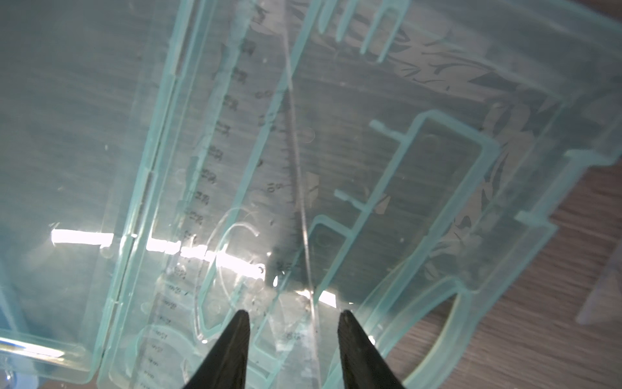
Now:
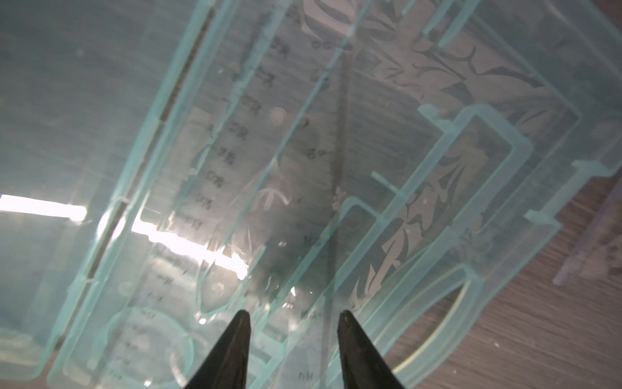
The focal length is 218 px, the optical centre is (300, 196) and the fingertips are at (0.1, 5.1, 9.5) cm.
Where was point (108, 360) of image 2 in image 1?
[139, 372]
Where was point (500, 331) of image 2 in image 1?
[518, 375]
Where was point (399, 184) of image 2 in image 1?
[364, 199]
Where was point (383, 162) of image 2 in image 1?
[344, 179]
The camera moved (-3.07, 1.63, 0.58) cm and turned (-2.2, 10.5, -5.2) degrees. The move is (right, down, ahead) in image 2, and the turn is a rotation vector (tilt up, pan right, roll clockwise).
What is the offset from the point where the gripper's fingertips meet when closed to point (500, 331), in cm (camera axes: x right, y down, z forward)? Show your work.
Same point in image 1: (518, 375)
Lens distortion: small
Corrected for the turn = (518, 375) rotated by (2.2, -10.5, 5.2) degrees = (432, 353)
Shift in x = 432 - 500 = -68 px
Pixels from centre = 432 - 300 = 132 px
Depth = (focal length * move right - pixels from centre * move ahead) / shift = (218 * (-3.07) - 132 * 0.58) / (-68) = (-669.26 - 76.56) / (-68) = -745.82 / (-68) = 11.0 cm
Right of the camera ~ 10.2 cm
Down from the camera ~ 6.4 cm
From the fingertips = (right, down, depth) - fingertips = (10.2, 6.4, 11.0) - (0.1, 5.1, 9.5) = (10.1, 1.3, 1.5) cm
Between the fingers? no
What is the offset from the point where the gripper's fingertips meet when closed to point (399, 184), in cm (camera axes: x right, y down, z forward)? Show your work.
Same point in image 1: (364, 199)
Lens distortion: small
Corrected for the turn = (364, 199) rotated by (2.2, -10.5, 5.2) degrees = (322, 194)
Shift in x = 322 - 399 = -77 px
Pixels from centre = 322 - 300 = 22 px
Depth = (focal length * move right - pixels from centre * move ahead) / shift = (218 * (-3.07) - 22 * 0.58) / (-77) = (-669.26 - 12.76) / (-77) = -682.02 / (-77) = 8.9 cm
Right of the camera = (x - centre x) * depth / focal length = (399 - 300) * 8.9 / 218 = 4.0 cm
Down from the camera = (y - centre y) * depth / focal length = (184 - 196) * 8.9 / 218 = -0.5 cm
From the fingertips = (right, down, depth) - fingertips = (4.0, -0.5, 8.9) - (0.1, 5.1, 9.5) = (3.9, -5.6, -0.6) cm
Between the fingers? no
